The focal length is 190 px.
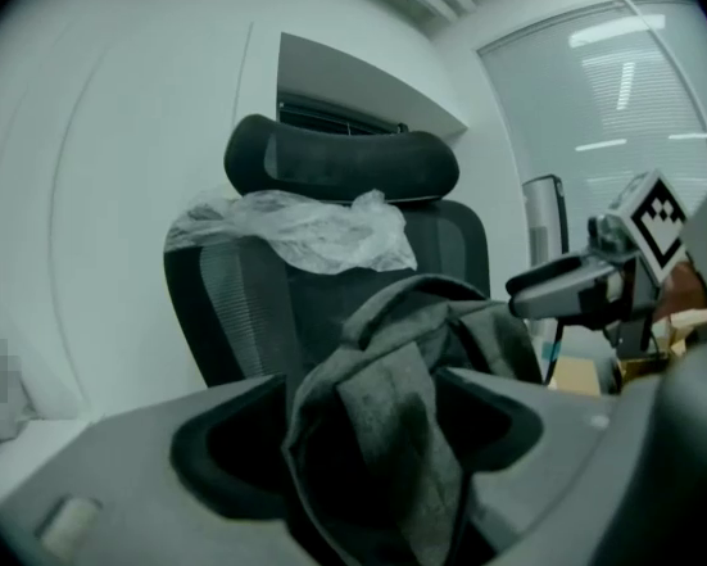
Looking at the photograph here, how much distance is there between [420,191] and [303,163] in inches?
8.26

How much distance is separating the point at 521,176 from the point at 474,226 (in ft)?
3.460

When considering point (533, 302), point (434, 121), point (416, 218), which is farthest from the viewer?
point (434, 121)

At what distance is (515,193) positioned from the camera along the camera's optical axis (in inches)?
36.27

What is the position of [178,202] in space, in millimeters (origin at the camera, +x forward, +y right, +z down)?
(311, -372, -172)

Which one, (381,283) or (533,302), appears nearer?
(533,302)

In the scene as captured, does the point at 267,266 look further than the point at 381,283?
No

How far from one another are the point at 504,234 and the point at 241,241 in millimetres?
1392

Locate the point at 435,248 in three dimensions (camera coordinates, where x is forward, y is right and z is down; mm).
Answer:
(353, 158, -67)

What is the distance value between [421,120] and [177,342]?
158.4cm

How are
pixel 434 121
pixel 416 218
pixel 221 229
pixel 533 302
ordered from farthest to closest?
pixel 434 121
pixel 416 218
pixel 221 229
pixel 533 302

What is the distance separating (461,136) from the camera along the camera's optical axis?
3.507 feet

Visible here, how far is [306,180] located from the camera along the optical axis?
25.5 centimetres

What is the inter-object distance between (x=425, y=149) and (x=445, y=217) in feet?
0.458

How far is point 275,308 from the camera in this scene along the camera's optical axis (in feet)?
0.758

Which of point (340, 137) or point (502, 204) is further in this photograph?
point (502, 204)

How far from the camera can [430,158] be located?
30.7 cm

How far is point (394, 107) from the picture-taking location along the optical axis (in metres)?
0.879

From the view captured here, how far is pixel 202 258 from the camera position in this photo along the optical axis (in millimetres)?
194

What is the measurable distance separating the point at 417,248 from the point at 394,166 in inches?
6.07

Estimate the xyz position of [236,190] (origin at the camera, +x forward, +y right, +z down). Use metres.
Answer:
(0.209, -0.148, -0.117)

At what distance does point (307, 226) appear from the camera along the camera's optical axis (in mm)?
253

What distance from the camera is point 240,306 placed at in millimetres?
211
